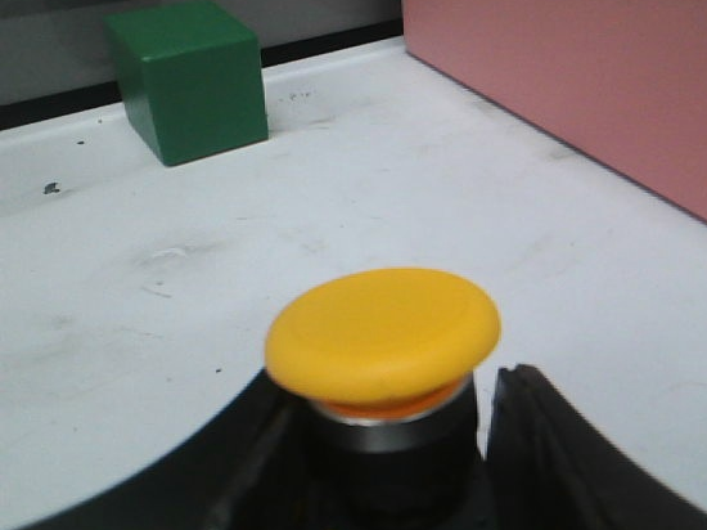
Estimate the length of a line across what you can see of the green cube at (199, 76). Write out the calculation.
Actual span ≈ 6.6 cm
Endpoints: (120, 96), (260, 61)
Span in the image = √((260 − 120)² + (96 − 61)²) = 144 px
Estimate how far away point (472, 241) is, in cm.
24.6
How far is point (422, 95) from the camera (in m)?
0.34
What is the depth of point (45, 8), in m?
0.27
